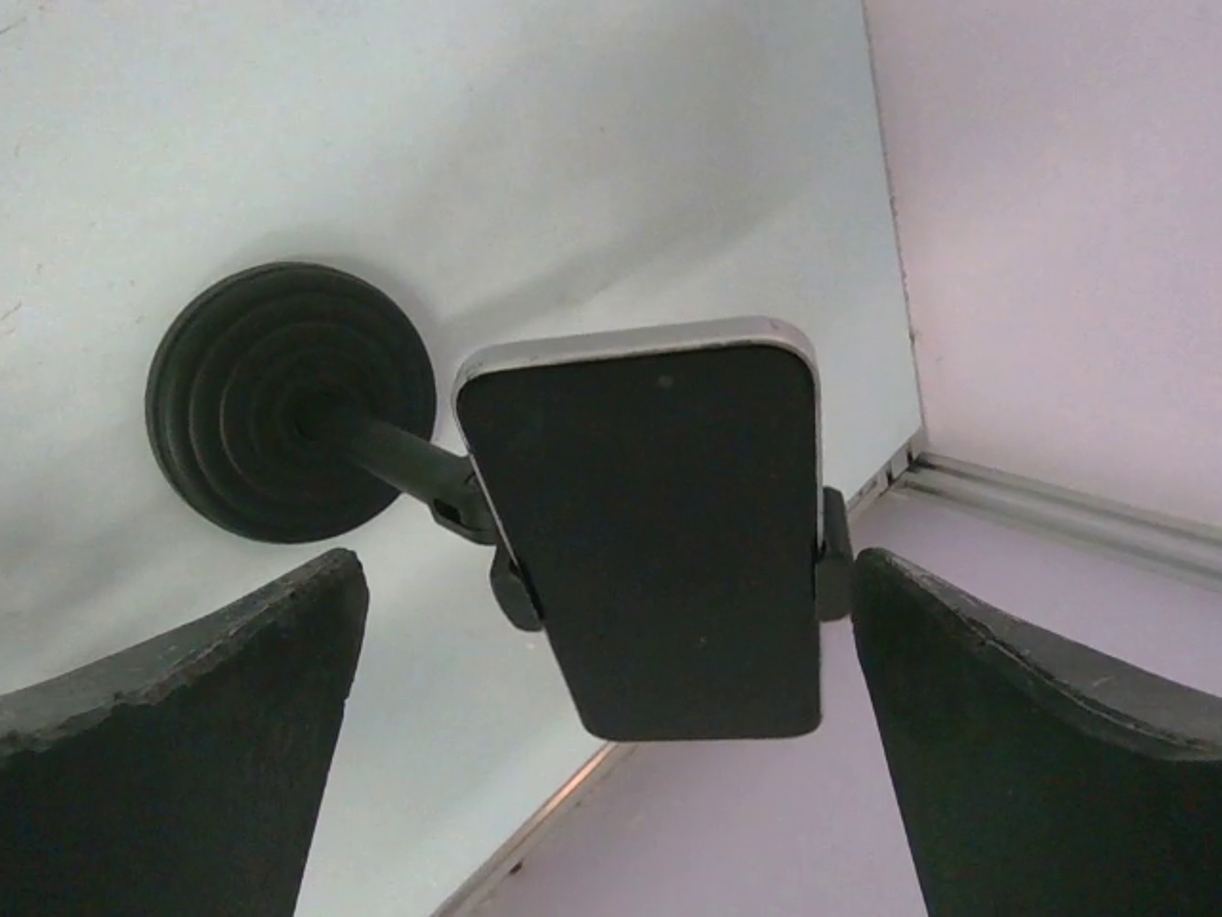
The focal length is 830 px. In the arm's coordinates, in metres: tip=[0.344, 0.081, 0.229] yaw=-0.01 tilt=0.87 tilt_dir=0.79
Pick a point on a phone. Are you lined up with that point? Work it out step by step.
Phone: at (642, 430)
Going straight down, the gripper lands at: (500, 507)
Offset right in the picture ≈ 0.018 m
Offset up in the picture ≈ 0.019 m
Picture right, in the arm's axes = (cos(yaw), sin(yaw)) = (cos(-0.01), sin(-0.01)) = (1.000, -0.010)
Picture up, in the arm's axes = (-sin(yaw), cos(yaw)) = (0.010, 1.000)
Move = offset right × picture right + offset up × picture up = 0.018 × (1.000, -0.010) + 0.019 × (0.010, 1.000) = (0.018, 0.019) m
New position = tip + move = (0.344, 0.081) + (0.018, 0.019) = (0.362, 0.100) m
Distance to move = √(0.018² + 0.019²) = 0.026 m
Lined up (within 0.02 m)? 0.026 ≥ 0.02, so no
